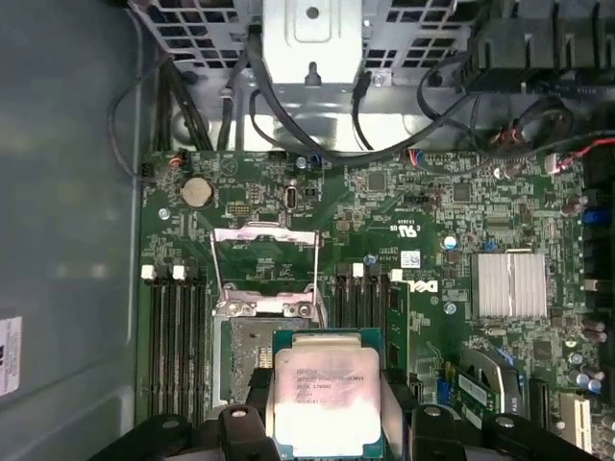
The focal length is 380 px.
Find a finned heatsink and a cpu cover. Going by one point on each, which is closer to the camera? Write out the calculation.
Finned heatsink: at (509, 284), depth ≈ 24.5 cm
Cpu cover: at (264, 233), depth ≈ 21.4 cm
Compare the depths: 21.4 < 24.5
Closer to the camera: cpu cover
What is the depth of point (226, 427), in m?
0.098
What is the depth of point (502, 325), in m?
0.253
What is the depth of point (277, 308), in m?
0.251
